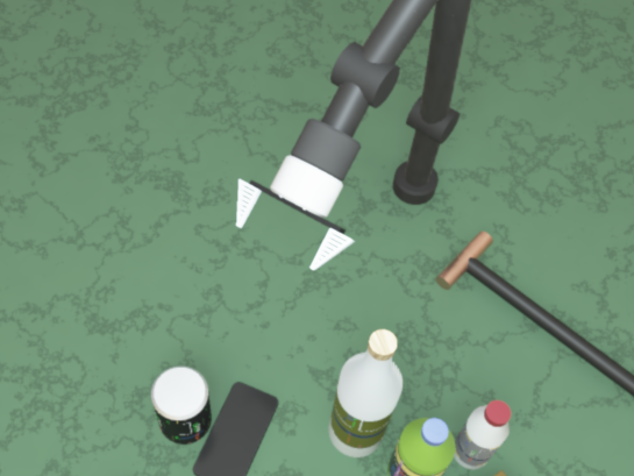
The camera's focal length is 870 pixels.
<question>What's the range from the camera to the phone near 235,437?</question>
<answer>119.3 cm from the camera.</answer>
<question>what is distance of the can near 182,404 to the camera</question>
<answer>Maybe 110.6 cm.</answer>
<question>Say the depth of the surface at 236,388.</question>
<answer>It's 122.9 cm away.</answer>
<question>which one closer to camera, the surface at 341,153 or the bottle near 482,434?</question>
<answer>Going with the surface at 341,153.</answer>
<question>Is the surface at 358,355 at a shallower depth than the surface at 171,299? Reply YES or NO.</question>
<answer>YES</answer>
